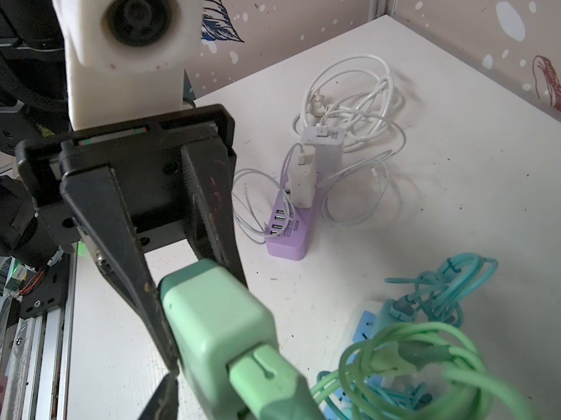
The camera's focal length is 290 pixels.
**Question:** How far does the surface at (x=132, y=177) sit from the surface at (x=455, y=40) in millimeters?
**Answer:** Straight line: 667 mm.

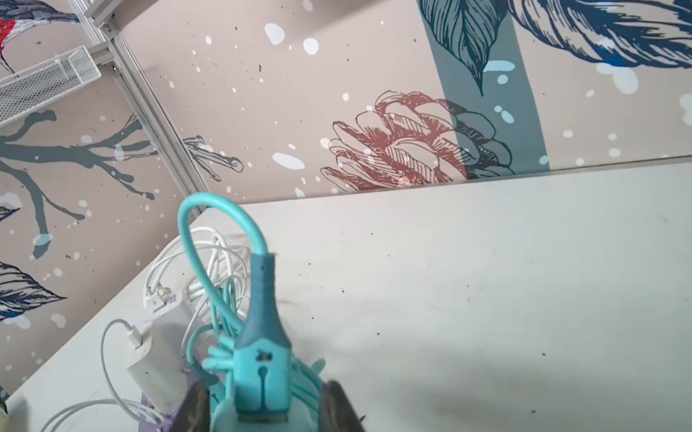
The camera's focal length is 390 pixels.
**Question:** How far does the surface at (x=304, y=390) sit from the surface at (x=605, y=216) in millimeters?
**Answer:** Straight line: 326 mm.

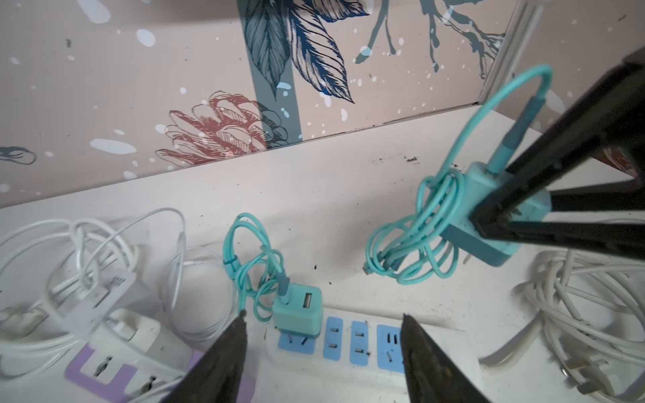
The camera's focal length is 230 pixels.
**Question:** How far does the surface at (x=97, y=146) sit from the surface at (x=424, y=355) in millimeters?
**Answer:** Straight line: 582 mm.

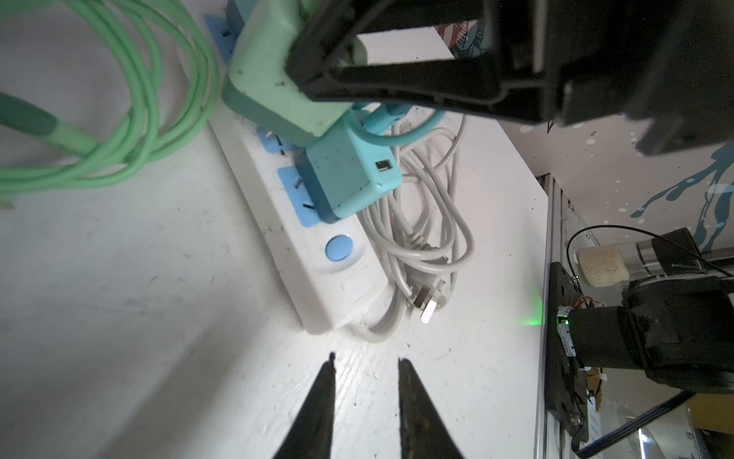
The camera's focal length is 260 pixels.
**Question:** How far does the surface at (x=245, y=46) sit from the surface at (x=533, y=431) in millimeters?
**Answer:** Straight line: 356 mm.

